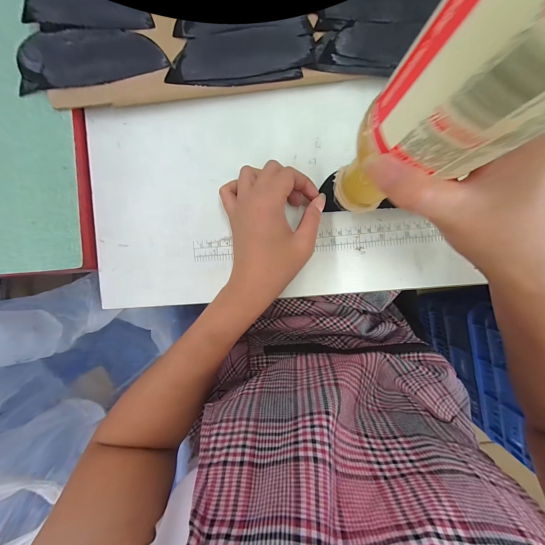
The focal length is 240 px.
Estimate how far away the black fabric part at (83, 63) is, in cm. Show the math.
Edges: (18, 67), (158, 47)
True size ~ 14.8 cm
Apparent size = sqrt((158 - 18)**2 + (67 - 47)**2) = 141 px
Distance = focal length * true size / apparent size = 240 * 14.8 / 141 = 25.2 cm
